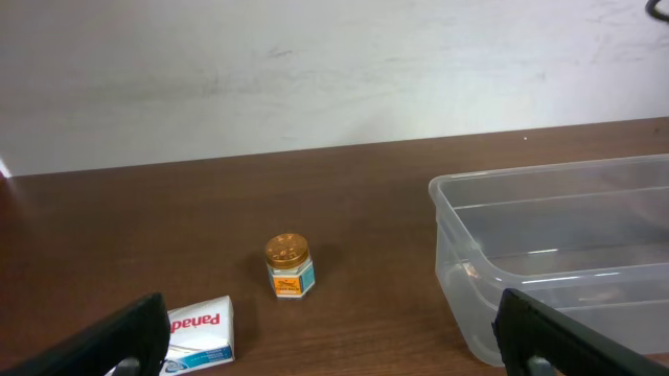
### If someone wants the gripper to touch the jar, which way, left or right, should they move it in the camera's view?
left

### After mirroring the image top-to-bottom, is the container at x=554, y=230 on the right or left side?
right

